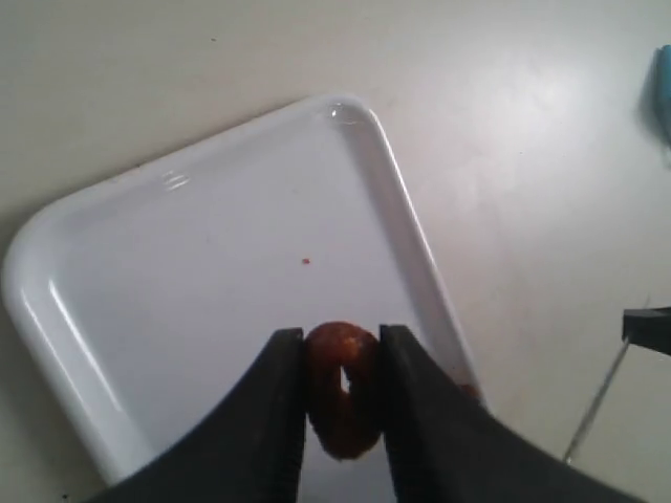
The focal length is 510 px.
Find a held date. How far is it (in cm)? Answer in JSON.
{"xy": [342, 390], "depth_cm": 10.9}
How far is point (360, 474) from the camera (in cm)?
27.6
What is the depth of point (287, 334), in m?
0.112
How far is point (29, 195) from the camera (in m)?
0.196
